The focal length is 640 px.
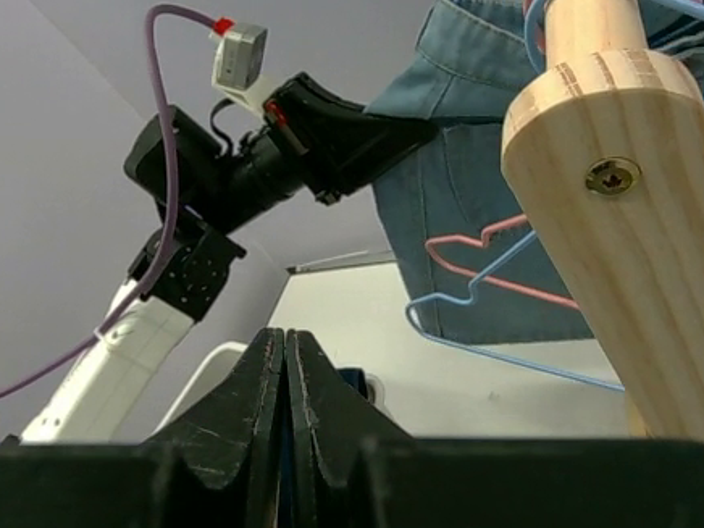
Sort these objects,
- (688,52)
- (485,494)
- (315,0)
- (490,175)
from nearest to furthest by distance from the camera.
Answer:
(485,494) → (688,52) → (490,175) → (315,0)

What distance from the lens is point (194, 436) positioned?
0.269ft

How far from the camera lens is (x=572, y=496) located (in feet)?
0.111

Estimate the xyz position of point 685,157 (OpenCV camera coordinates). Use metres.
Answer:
(0.076, -0.025, 0.153)

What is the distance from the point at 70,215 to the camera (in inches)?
37.43

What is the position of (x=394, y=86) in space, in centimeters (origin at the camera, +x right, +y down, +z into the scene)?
(3.2, -13.5, 48.6)

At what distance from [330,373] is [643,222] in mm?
100

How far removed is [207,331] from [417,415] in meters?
0.457

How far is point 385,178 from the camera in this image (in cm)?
54.1

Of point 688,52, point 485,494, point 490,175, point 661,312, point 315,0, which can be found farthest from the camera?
point 315,0

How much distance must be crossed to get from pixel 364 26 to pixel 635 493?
839 millimetres

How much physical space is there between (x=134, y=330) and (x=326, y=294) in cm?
66.2

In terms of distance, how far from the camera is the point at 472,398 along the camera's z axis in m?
0.846

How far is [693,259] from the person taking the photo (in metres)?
0.175

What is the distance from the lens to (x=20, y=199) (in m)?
0.888

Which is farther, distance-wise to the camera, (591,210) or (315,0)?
(315,0)

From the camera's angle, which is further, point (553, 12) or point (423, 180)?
point (423, 180)

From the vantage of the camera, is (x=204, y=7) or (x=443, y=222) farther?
(x=204, y=7)

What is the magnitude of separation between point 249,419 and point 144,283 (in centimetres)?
44.3

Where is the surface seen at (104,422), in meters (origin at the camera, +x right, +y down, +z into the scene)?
(-0.209, 0.133, 0.518)

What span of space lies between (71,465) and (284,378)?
8.9 centimetres

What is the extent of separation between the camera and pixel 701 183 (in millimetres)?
158

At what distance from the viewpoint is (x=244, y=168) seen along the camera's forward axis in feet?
1.705
